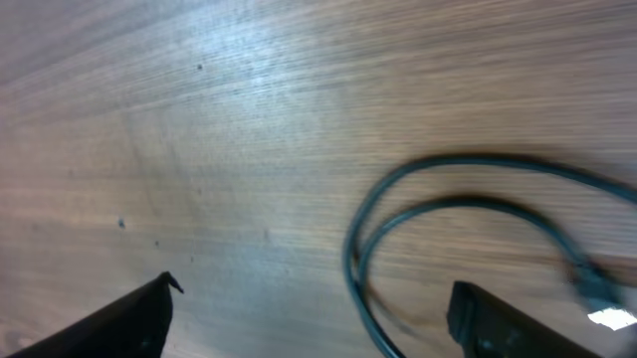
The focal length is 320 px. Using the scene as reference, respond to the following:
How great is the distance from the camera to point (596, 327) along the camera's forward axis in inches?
6.37

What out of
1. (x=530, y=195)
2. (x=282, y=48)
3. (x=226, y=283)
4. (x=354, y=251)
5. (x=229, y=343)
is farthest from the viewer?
(x=229, y=343)

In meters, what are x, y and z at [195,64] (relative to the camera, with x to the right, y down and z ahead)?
(-0.073, -0.070, 0.196)

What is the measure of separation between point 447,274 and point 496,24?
129 mm

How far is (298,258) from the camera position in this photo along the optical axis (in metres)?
0.220

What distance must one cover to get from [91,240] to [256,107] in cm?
24.6

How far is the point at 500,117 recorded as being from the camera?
0.145 meters

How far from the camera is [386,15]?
14.8cm

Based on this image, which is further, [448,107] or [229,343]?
[229,343]

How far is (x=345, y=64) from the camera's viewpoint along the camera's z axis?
162 mm

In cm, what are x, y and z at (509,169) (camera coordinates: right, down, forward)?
(9.1, -0.4, 15.1)

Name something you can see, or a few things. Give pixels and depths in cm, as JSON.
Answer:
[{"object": "connector", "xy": [596, 292], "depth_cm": 15.5}]

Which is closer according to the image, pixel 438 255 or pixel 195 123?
pixel 438 255

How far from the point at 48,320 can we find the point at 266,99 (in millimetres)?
473

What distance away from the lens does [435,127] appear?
0.157 metres

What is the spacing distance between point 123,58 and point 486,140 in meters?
0.229

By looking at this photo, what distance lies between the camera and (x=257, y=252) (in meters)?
0.233

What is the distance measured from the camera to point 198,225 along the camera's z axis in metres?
0.247
